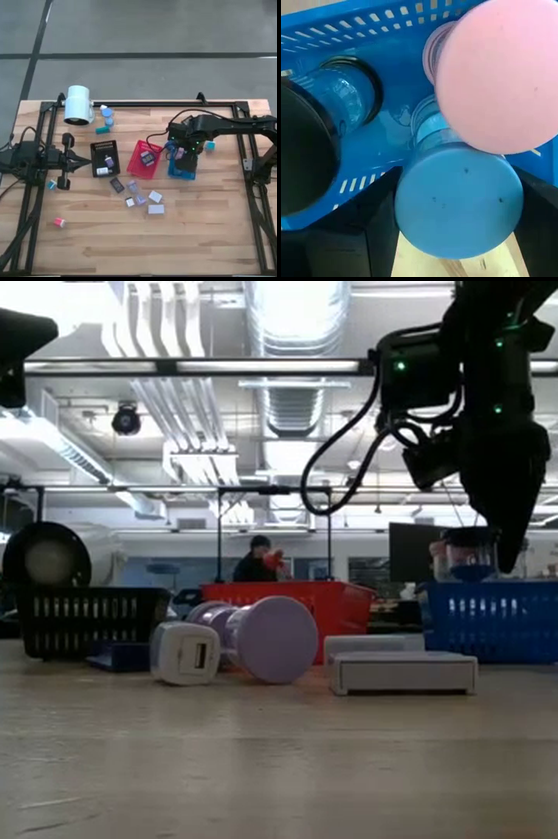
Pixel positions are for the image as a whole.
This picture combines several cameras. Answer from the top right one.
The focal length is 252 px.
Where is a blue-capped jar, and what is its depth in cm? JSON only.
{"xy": [455, 202], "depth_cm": 7.8}
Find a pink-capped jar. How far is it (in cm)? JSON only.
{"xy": [513, 74], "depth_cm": 6.5}
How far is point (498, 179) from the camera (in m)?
0.077
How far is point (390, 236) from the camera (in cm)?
8.2
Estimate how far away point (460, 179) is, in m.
0.076
